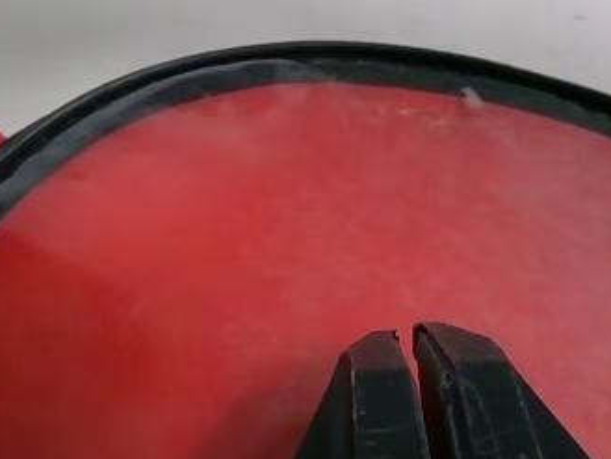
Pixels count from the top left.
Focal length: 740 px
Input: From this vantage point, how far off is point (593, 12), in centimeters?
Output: 25.3
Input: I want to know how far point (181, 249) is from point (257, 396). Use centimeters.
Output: 3.2
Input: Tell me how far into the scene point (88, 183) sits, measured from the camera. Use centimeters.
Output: 13.7
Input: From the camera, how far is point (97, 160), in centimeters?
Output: 14.1
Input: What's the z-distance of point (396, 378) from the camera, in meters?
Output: 0.080
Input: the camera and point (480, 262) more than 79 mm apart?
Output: Yes
